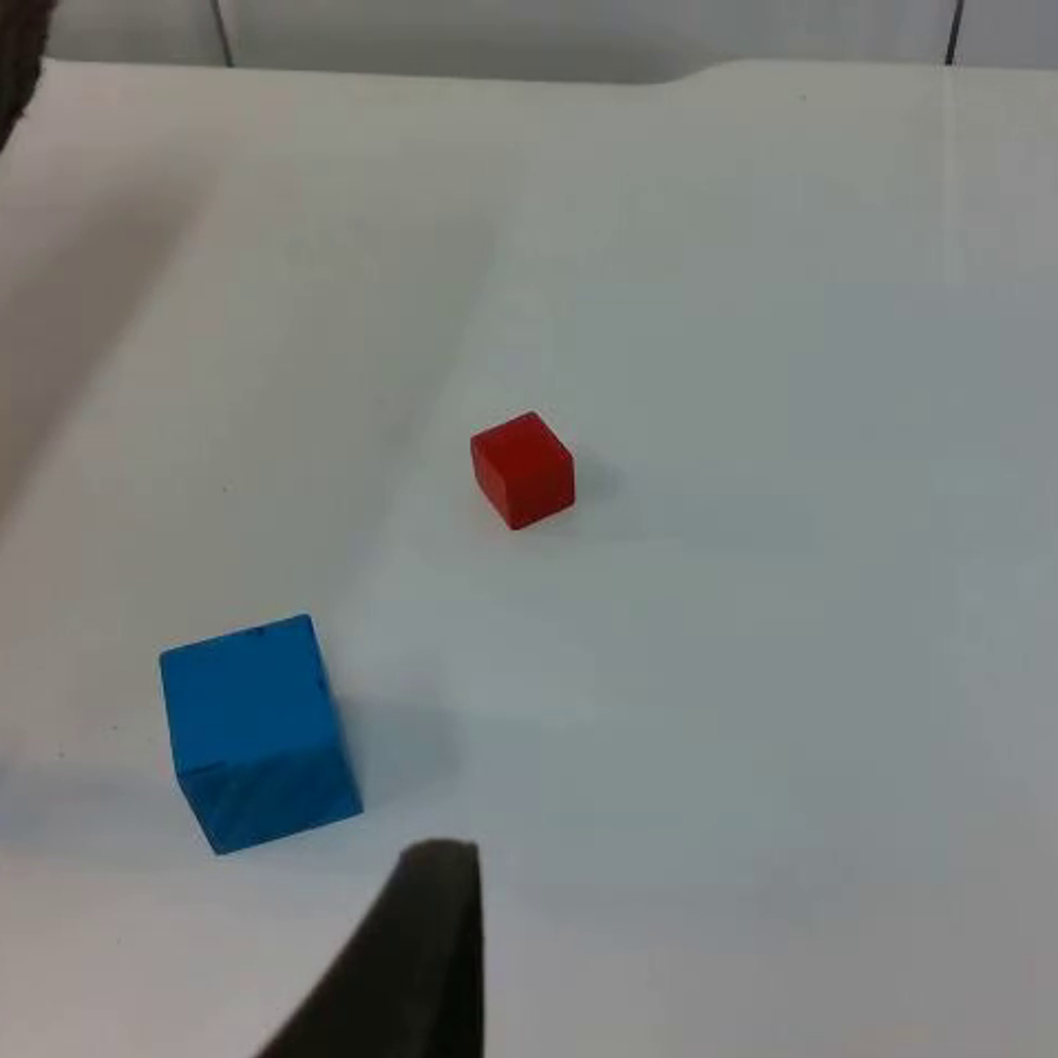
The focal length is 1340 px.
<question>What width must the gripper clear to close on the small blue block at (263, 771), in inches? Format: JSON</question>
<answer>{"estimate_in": 1.9}</answer>
